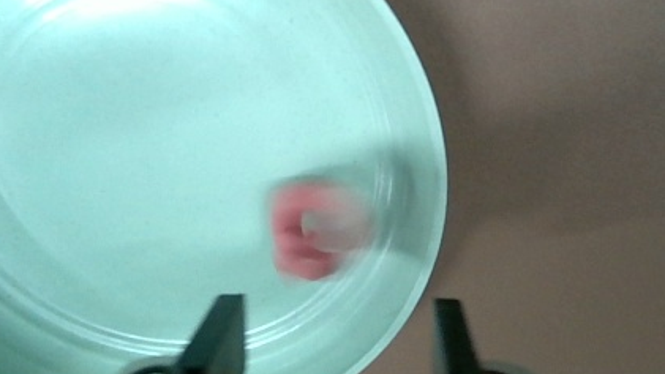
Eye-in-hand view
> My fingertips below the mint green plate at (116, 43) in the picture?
Yes.
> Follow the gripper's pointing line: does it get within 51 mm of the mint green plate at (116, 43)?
no
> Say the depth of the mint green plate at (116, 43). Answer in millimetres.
That's 198 mm.
